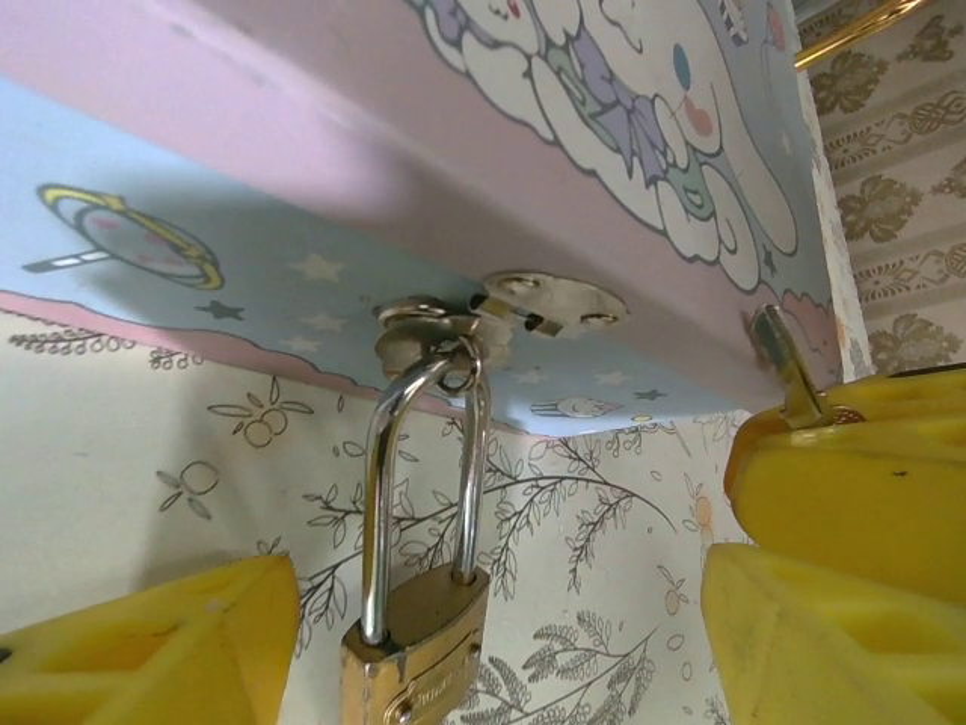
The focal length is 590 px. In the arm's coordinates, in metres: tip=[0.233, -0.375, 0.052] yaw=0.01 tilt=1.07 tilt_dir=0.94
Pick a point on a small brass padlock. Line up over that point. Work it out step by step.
Small brass padlock: at (414, 653)
Where the gripper would land: (416, 577)
Offset right in the image ~ -0.005 m
Offset up in the image ~ -0.012 m
Image right, in the arm's axes = (cos(yaw), sin(yaw)) = (cos(0.01), sin(0.01)) = (1.000, 0.010)
Image up, in the arm's axes = (-sin(yaw), cos(yaw)) = (-0.010, 1.000)
Move = offset right * image right + offset up * image up = -0.005 * (1.000, 0.010) + (-0.012) * (-0.010, 1.000) = (-0.005, -0.012) m
New position = tip + move = (0.233, -0.375) + (-0.005, -0.012) = (0.228, -0.387) m
Distance to move = sqrt((-0.005)**2 + (-0.012)**2) = 0.013 m
Already lined up (within 0.02 m)? 0.013 < 0.02, so yes
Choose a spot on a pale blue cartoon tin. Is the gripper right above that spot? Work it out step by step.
Pale blue cartoon tin: at (302, 227)
Where the gripper would land: (416, 577)
Offset right in the image ~ -0.047 m
Offset up in the image ~ 0.037 m
Image right, in the arm's axes = (cos(yaw), sin(yaw)) = (cos(0.01), sin(0.01)) = (1.000, 0.010)
Image up, in the arm's axes = (-sin(yaw), cos(yaw)) = (-0.010, 1.000)
Move = offset right * image right + offset up * image up = -0.047 * (1.000, 0.010) + 0.037 * (-0.010, 1.000) = (-0.047, 0.037) m
New position = tip + move = (0.233, -0.375) + (-0.047, 0.037) = (0.186, -0.338) m
Distance to move = sqrt((-0.047)**2 + 0.037**2) = 0.060 m
Lined up (within 0.02 m)? 0.060 >= 0.02, so no
